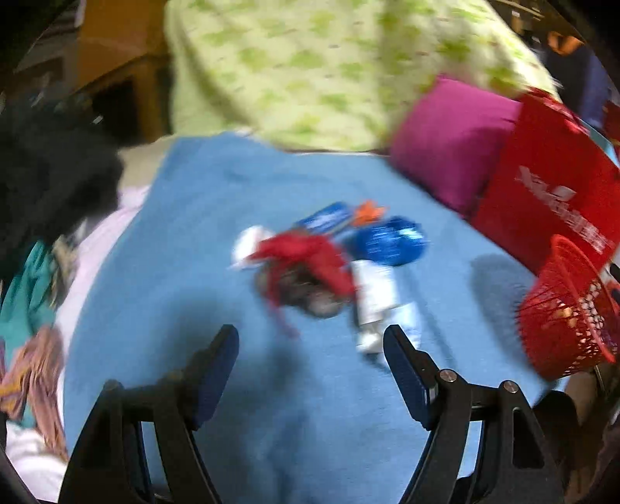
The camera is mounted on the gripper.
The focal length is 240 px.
Prompt: How far back from the lens is the white packet seen at (x=378, y=299)?
A: 10 inches
B: 22 inches
Response: A

Prompt: Depth to the pink pillow seen at (x=450, y=144), please.
A: 10 inches
B: 27 inches
C: 16 inches
D: 6 inches
Response: C

Prompt: distance from camera to the blue packet seen at (x=388, y=240)?
A: 11 inches
B: 24 inches
C: 17 inches
D: 34 inches
Response: A

Prompt: Tell me the distance from the viewpoint to the crumpled red wrapper seen at (x=306, y=260).
A: 74 inches
B: 20 inches
C: 38 inches
D: 10 inches
Response: D

Prompt: How far does the pink pillow seen at (x=450, y=144) sit from the blue blanket seen at (x=194, y=252)?
A: 14 inches
B: 9 inches
C: 22 inches
Response: C

Prompt: Is the distance from the camera to the blue blanket seen at (x=194, y=252) greater than the distance to the spot at pixel (x=293, y=263)?
A: No
B: Yes
Response: B

Prompt: What's the distance to the orange scrap seen at (x=368, y=211) from the camera position?
A: 27 inches
B: 9 inches
C: 15 inches
Response: C

